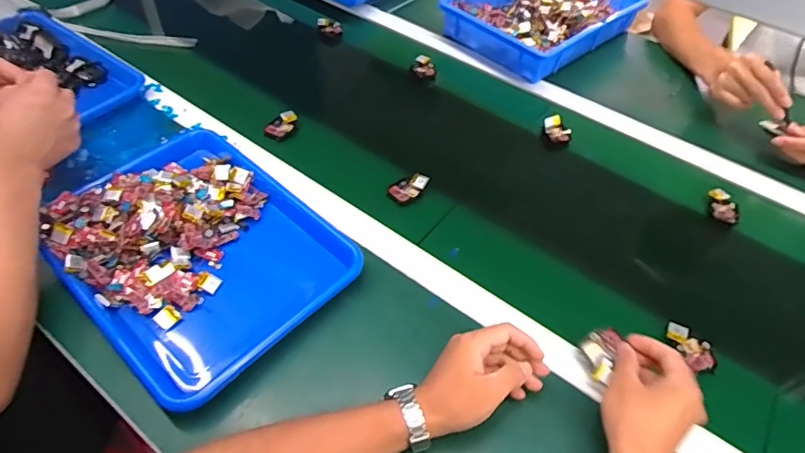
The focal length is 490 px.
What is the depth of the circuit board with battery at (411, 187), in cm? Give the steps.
Endpoints: (391, 199), (430, 178)
True size ≈ 6.1 cm
Size in pixels = √((430 - 391)² + (199 - 178)²) = 44 px
Depth = focal length × true size / size in pixels = 490 × 6.1 / 44 = 67.9 cm
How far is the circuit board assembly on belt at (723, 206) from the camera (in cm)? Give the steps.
Endpoints: (723, 189), (723, 223)
True size ≈ 4.7 cm
Size in pixels = 223 - 189 = 34 px
Depth = focal length × true size / size in pixels = 490 × 4.7 / 34 = 67.7 cm
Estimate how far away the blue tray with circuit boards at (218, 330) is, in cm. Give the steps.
Endpoints: (112, 347), (296, 196)
True size ≈ 28.2 cm
Size in pixels = √((296 - 112)² + (347 - 196)²) = 238 px
Depth = focal length × true size / size in pixels = 490 × 28.2 / 238 = 58.1 cm
